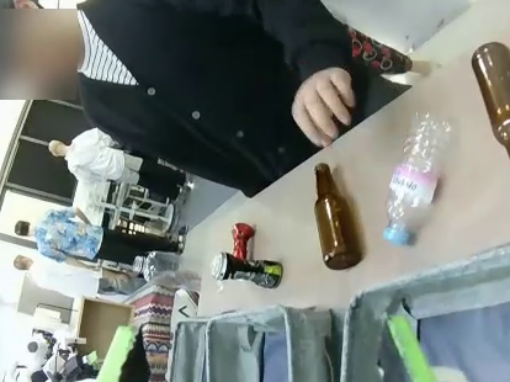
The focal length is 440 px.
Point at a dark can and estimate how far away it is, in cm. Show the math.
Location: (266, 274)
Edge pixels: (212, 265), (281, 276)
Span in the image = √((281 − 212)² + (276 − 265)²) = 70 px
True span ≈ 13.5 cm
Depth = focal length × true span ÷ span in the image = 440 × 13.5 ÷ 70 = 84.9 cm
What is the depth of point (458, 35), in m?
1.55
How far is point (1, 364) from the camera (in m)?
4.70
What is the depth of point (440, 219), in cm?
51.4
